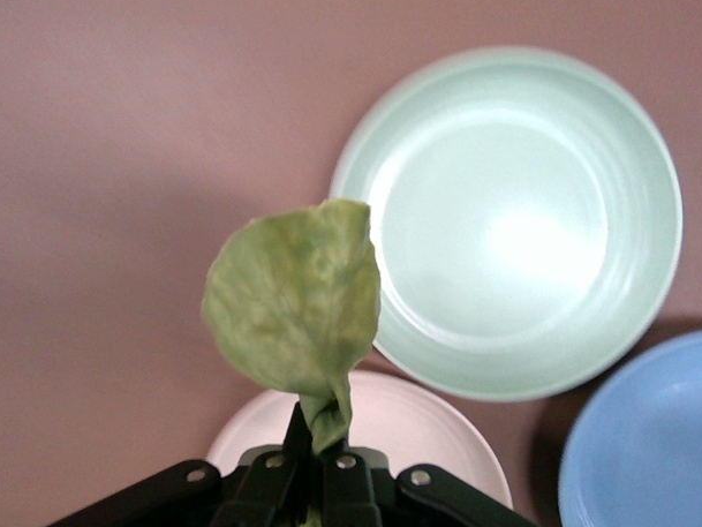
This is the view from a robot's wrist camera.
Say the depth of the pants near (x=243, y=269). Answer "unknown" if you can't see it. unknown
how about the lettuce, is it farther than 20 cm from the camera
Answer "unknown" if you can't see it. No.
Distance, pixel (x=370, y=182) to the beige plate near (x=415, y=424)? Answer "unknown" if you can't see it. 15.4 cm.
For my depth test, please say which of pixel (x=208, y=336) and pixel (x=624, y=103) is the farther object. Pixel (x=208, y=336).
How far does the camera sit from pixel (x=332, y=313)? 13.2 cm.
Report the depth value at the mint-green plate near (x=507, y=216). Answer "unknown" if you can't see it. 27.1 cm.
